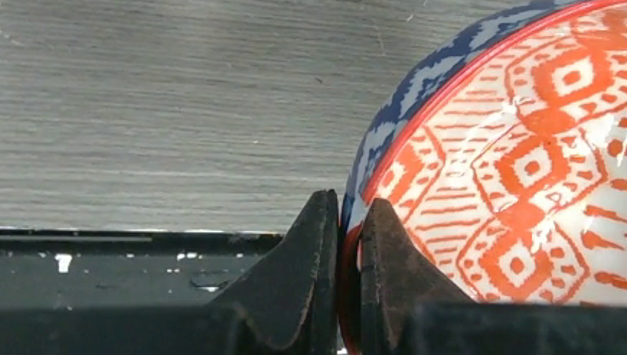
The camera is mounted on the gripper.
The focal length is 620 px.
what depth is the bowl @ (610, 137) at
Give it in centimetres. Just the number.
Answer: 17.0
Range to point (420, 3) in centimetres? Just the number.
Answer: 30.9
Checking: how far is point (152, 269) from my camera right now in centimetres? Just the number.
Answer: 31.0
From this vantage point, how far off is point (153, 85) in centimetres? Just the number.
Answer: 28.8
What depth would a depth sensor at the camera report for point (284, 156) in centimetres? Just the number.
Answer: 31.3
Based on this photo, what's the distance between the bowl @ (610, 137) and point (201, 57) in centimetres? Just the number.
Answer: 18.6
